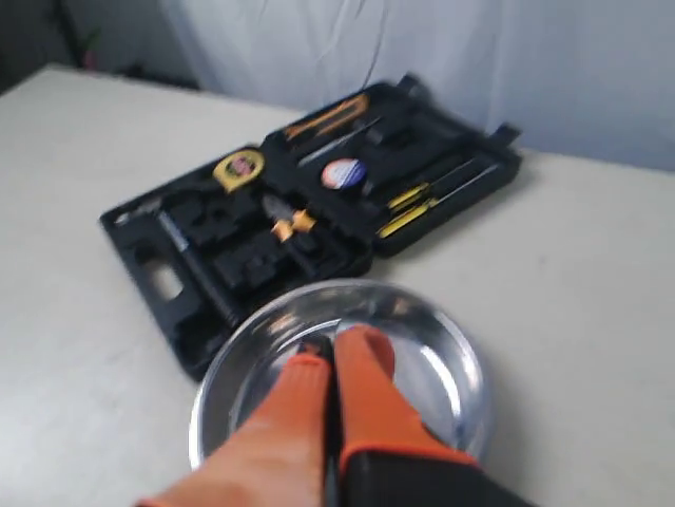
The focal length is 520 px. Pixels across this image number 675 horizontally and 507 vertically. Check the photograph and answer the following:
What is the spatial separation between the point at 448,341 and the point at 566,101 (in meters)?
0.392

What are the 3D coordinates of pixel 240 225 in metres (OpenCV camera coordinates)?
(-0.109, -0.007, 0.596)

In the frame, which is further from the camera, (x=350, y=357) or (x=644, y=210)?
(x=644, y=210)

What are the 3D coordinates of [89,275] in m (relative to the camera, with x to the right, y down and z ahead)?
(-0.281, 0.050, 0.598)

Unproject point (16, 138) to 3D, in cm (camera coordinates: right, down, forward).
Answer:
(-52.4, -15.2, 86.1)

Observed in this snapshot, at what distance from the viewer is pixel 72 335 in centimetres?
53.7

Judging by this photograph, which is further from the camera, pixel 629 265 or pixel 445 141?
pixel 445 141

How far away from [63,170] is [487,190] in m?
0.600

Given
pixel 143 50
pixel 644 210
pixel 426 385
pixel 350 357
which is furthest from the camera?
pixel 143 50

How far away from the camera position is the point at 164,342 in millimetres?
515

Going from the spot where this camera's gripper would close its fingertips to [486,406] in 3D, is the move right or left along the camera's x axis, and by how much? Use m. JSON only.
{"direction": "right", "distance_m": 0.117}

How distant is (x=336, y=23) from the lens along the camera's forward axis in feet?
2.588

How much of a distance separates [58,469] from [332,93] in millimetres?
650

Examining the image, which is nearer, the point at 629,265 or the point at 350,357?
the point at 350,357

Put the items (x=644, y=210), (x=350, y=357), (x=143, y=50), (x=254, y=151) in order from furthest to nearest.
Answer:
(x=143, y=50) > (x=254, y=151) > (x=644, y=210) > (x=350, y=357)

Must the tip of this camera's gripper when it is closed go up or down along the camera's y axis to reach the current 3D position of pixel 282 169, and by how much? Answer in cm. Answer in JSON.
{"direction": "up", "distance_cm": 11.0}

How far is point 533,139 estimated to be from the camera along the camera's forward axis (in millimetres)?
727

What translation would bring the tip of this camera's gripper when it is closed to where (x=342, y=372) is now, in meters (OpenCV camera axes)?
(0.002, -0.006, -0.023)

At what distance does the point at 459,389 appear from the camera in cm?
44.2

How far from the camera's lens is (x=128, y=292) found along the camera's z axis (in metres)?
0.571

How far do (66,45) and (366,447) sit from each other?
1.330m

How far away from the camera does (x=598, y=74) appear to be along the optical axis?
629mm

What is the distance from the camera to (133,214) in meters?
0.628

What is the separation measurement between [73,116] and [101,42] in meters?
0.309

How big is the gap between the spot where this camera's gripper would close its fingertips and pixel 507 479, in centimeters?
33.7

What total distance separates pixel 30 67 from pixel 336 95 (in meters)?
0.873

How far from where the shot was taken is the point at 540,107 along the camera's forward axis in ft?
2.274
